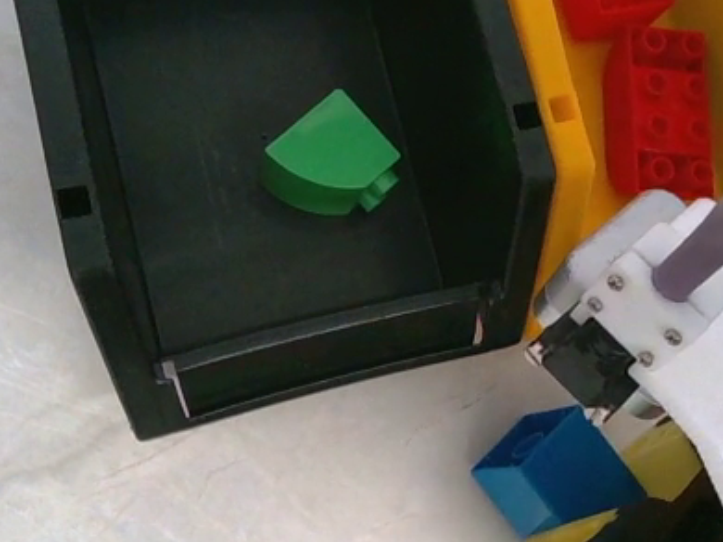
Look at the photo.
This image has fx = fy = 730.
How far is the black container at (x=45, y=104) from me, looking through this camera? The distance from the camera to the black container at (x=45, y=104) is 16.6 cm.
Please verify whether the lens is less than 40 cm from the spot at pixel (x=101, y=177). Return a boolean. True
What's the depth of the spot at pixel (x=95, y=192) in this frame? The spot at pixel (x=95, y=192) sits 16.4 cm from the camera.
Looking at this photo, what's the depth of the spot at pixel (x=536, y=539)? The spot at pixel (x=536, y=539) is at a depth of 22.5 cm.
Distance of the spot at pixel (x=555, y=405) from camera < 50 cm? Return a boolean. True
what's the real distance the black container at (x=45, y=104) to the spot at pixel (x=536, y=539) The segment joining the black container at (x=45, y=104) and the spot at pixel (x=536, y=539) has a length of 18.6 cm.
What's the depth of the spot at pixel (x=295, y=162) in this frame? The distance from the camera to the spot at pixel (x=295, y=162) is 22.2 cm.
Is the spot at pixel (x=649, y=490) in excess of 9 cm from the lens? Return a boolean. True
